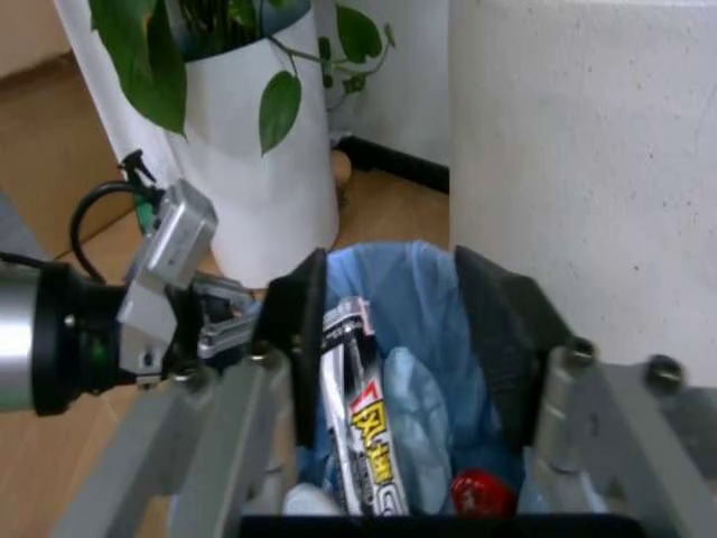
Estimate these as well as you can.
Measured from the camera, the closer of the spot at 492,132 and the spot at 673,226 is the spot at 673,226.
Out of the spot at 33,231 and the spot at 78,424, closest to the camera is the spot at 78,424.
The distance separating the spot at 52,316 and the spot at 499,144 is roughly 34.6 cm.
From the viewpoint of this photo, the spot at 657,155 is 19.8 cm away.
